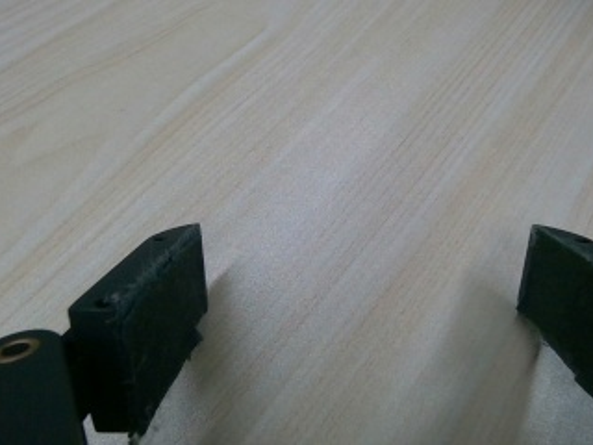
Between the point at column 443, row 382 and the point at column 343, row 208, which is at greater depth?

The point at column 343, row 208, by depth.

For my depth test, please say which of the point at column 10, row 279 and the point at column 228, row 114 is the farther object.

The point at column 228, row 114 is the farther one.

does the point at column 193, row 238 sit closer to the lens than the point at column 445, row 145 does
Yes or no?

yes

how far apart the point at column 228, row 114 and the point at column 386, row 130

That's roughly 0.053 meters.

